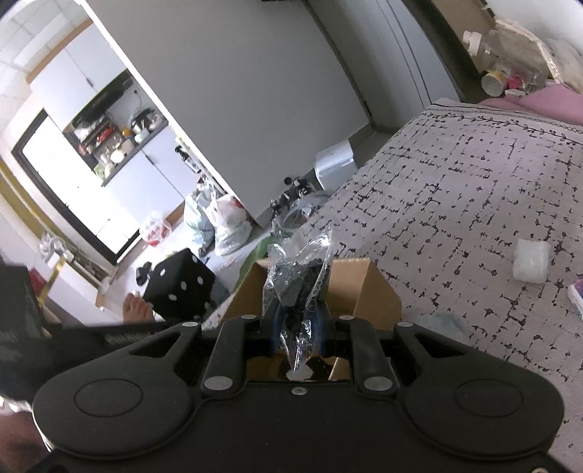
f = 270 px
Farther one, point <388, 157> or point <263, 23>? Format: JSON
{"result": "point <263, 23>"}

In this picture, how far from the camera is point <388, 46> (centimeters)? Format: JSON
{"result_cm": 95.5}

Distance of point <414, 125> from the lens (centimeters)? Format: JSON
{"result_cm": 47.8}

